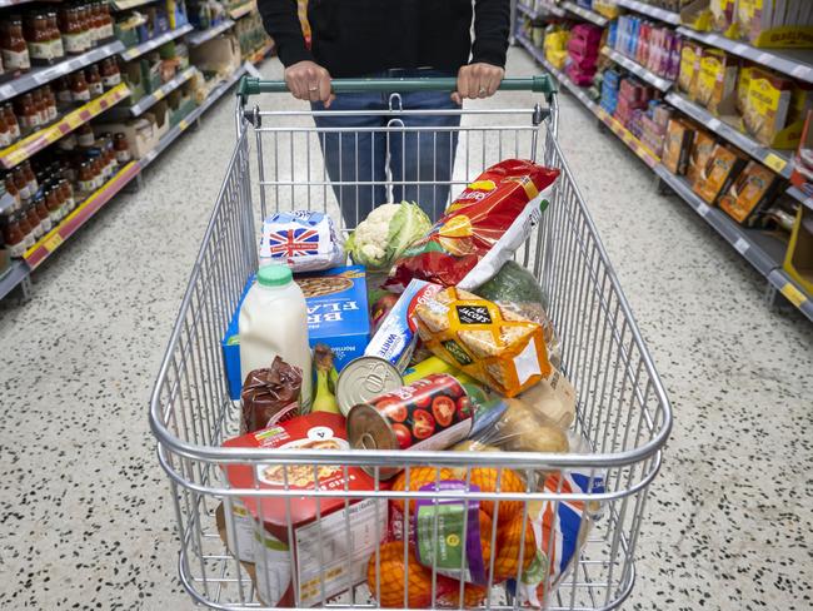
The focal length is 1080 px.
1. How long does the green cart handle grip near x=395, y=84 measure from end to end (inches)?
20.1 inches.
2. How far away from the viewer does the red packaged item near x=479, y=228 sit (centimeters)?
159.7 centimeters.
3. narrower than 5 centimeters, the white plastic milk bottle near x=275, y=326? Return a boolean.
False
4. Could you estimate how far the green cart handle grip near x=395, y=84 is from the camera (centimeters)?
172.1 centimeters.
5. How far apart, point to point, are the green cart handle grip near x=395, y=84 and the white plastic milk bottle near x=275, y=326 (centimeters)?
54.2 centimeters.
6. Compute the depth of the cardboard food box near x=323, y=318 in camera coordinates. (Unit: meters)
1.526 meters.
